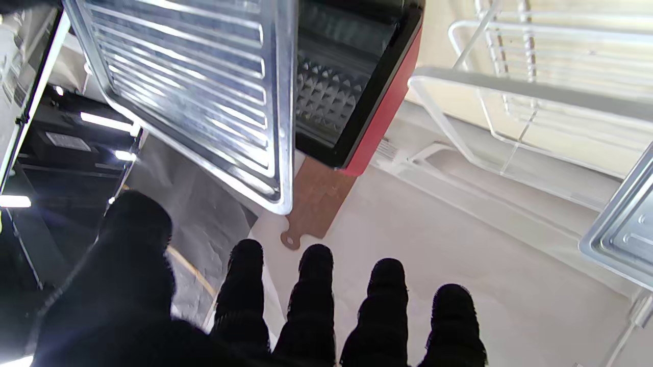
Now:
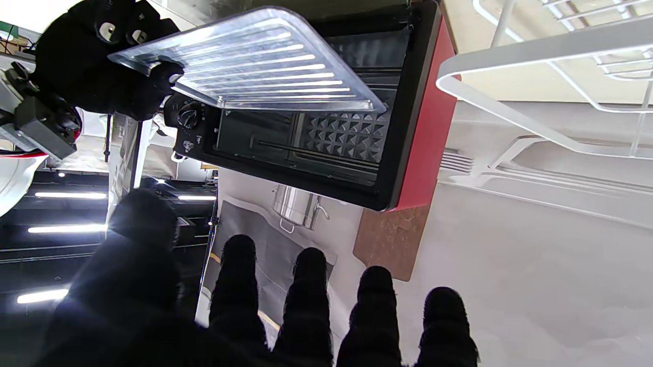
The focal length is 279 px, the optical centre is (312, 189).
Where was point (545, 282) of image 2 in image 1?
[422, 254]
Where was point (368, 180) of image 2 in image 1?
[328, 141]
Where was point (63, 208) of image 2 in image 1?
out of view
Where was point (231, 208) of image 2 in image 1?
[158, 143]
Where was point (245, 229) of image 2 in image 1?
[170, 168]
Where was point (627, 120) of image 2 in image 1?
[505, 149]
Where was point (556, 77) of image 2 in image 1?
[476, 103]
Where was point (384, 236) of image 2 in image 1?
[310, 199]
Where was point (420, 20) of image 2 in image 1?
[405, 23]
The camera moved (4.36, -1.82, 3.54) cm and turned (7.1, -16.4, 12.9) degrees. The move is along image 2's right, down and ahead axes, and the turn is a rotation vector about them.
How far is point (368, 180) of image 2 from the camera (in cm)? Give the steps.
In image 1: (328, 141)
Lens distortion: small
With the camera's turn undone = (328, 141) rotated by (-7.1, 16.4, -12.9) degrees = (402, 163)
Disparity in x = 402 - 368 = 34 px
Pixels from centre = 402 - 312 = 90 px
Depth = (focal length · move right - pixels from centre · move ahead) / disparity = (279 · 4.36 - 90 · 3.54) / 34 = (1216.44 - 318.6) / 34 = 897.84 / 34 = 26.4 cm
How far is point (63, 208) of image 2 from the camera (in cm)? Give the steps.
In image 1: out of view, so can't triangulate
Depth ≈ 329.0 cm
